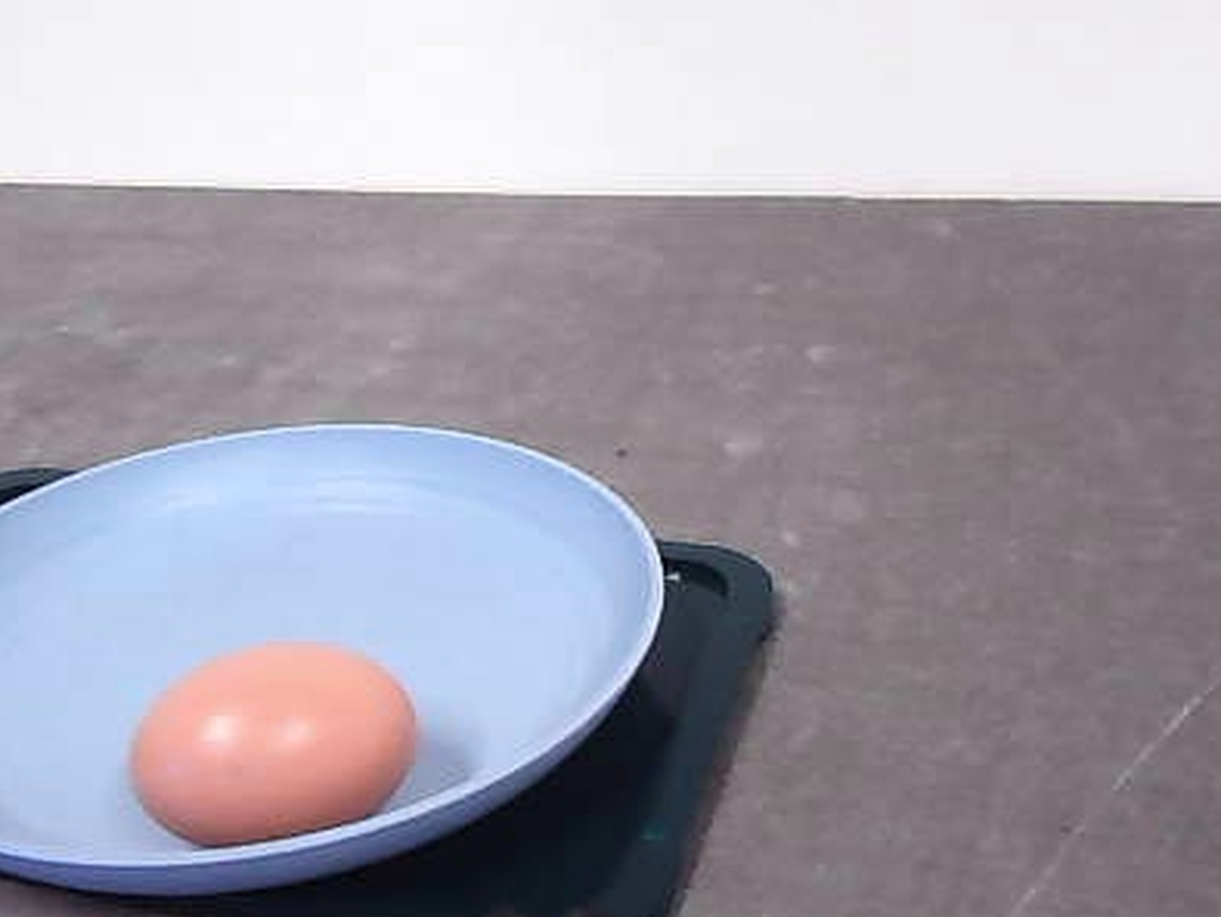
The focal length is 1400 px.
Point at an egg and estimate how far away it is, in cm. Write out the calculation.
Position in the image: (283, 738)
Edge pixels: (130, 769), (413, 712)
Size in pixels = √((413 - 130)² + (769 - 712)²) = 289 px
Physical size ≈ 6.0 cm
Depth = focal length · physical size / size in pixels = 1400 · 6.0 / 289 = 29.1 cm
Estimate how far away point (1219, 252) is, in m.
0.615
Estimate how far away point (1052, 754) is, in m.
0.333
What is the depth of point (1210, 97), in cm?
65.2
